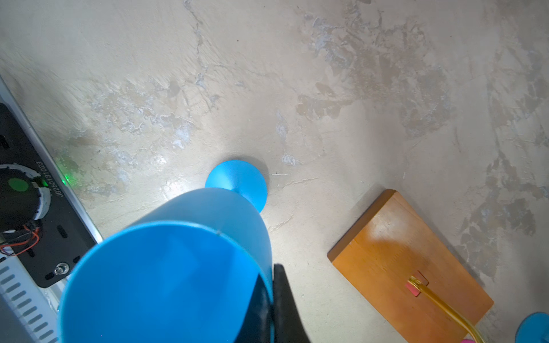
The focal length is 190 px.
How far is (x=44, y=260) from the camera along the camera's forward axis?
0.22 meters

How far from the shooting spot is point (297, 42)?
0.24 m

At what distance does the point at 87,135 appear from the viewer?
23.0cm

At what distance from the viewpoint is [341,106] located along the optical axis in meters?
0.25

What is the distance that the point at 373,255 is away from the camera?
248 mm

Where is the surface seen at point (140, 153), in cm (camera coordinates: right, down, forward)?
(-15.9, -1.9, 23.6)

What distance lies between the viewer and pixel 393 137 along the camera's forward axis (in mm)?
262

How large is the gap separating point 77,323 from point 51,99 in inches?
10.79

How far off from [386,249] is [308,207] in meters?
0.11

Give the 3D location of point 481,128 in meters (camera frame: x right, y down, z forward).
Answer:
(0.297, -0.054, 0.273)

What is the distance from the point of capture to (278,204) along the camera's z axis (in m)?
0.25

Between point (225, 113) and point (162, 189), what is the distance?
0.12 metres

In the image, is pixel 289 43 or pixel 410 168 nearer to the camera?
pixel 289 43

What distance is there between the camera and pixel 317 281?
10.42 inches

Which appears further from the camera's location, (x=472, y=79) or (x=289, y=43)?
(x=472, y=79)

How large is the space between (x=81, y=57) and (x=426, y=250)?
0.48 meters
